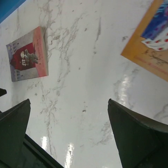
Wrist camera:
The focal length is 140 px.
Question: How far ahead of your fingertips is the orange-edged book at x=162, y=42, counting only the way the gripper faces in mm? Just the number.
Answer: 79

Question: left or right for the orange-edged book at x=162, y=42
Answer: right

